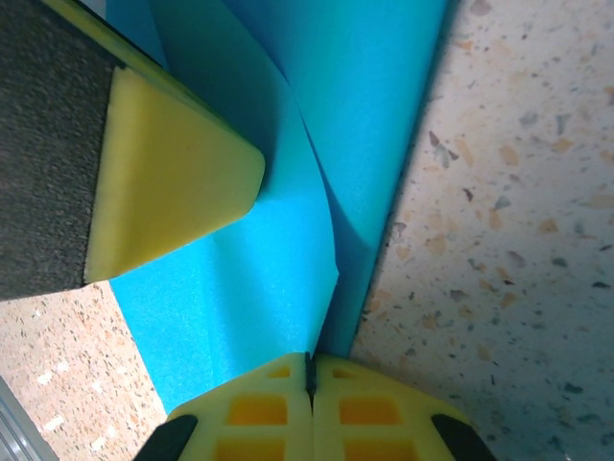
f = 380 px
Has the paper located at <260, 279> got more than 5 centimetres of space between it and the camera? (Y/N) Y
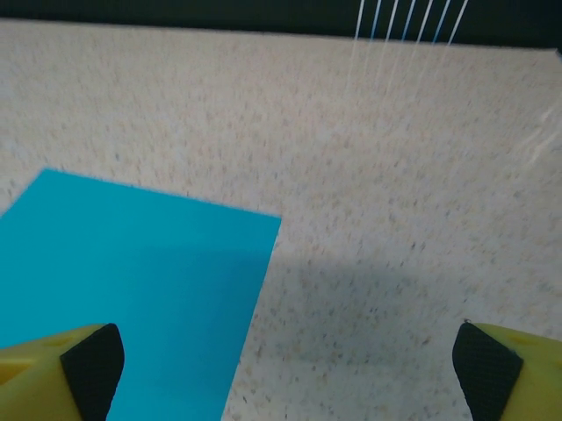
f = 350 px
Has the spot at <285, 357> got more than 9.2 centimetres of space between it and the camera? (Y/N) Y
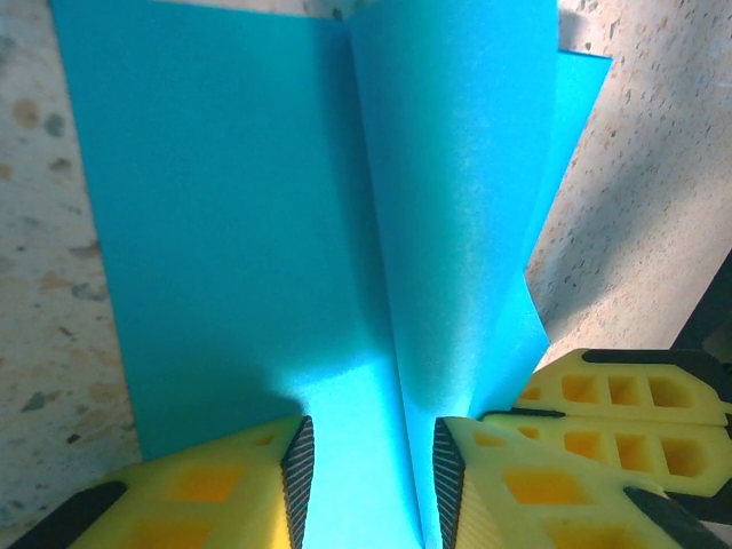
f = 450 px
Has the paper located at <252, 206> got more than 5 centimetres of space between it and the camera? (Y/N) Y
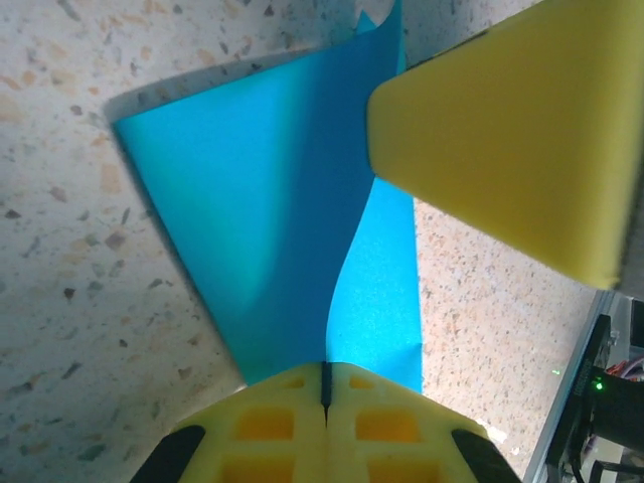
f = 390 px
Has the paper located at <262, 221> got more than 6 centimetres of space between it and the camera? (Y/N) Y
